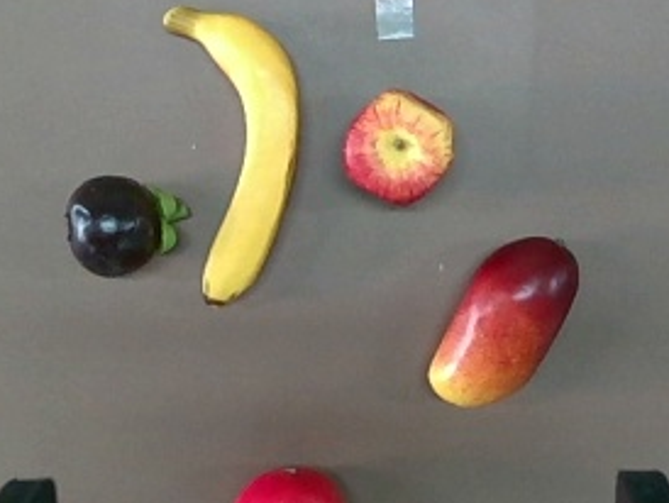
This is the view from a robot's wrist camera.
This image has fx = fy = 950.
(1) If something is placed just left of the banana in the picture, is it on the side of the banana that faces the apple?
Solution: No.
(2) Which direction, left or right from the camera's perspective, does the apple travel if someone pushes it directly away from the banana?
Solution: Right.
